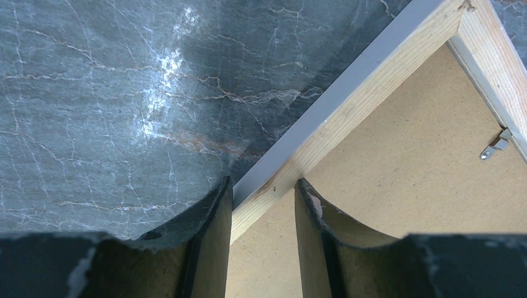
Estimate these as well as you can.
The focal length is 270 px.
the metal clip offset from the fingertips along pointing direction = 1.8 centimetres
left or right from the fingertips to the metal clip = right
